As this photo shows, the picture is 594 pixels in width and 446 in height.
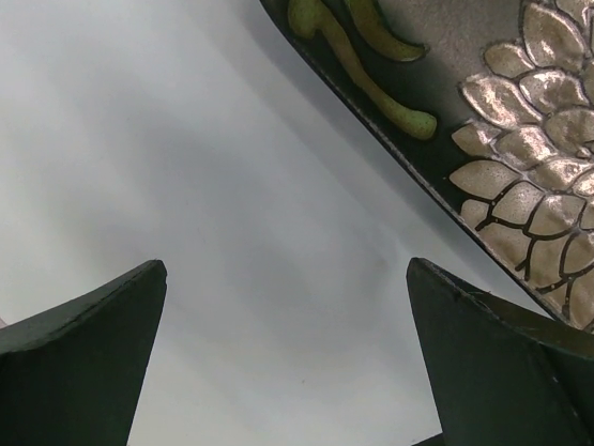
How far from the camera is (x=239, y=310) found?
194 mm

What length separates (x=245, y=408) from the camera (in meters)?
0.216

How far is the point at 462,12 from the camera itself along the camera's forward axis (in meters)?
0.121

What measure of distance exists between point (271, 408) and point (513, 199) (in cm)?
15.2

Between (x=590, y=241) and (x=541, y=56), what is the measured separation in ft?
0.199

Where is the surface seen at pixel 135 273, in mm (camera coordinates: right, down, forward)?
(-51, 16, 131)

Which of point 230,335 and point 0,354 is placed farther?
point 230,335

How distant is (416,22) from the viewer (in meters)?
0.122

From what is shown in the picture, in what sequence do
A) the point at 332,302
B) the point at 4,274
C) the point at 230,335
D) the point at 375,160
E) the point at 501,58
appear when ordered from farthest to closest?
the point at 4,274 → the point at 230,335 → the point at 332,302 → the point at 375,160 → the point at 501,58

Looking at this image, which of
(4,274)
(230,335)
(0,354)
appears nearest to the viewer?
(0,354)

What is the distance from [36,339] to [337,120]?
0.378 feet

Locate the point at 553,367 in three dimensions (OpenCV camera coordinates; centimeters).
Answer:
(4.1, 2.3, 6.6)

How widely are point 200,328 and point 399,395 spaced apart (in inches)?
3.88

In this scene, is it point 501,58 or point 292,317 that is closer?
point 501,58

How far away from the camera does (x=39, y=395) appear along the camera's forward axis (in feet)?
0.254

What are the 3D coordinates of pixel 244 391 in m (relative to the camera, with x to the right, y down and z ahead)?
(-0.027, 0.086, 0.212)

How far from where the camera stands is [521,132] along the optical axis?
5.09 inches

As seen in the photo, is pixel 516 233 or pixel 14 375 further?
pixel 516 233

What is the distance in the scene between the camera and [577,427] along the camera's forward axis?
0.062 meters

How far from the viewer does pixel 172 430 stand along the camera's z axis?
0.236 meters

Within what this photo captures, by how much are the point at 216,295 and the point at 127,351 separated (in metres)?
0.078

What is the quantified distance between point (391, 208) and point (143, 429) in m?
0.196

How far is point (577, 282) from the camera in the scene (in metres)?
0.137
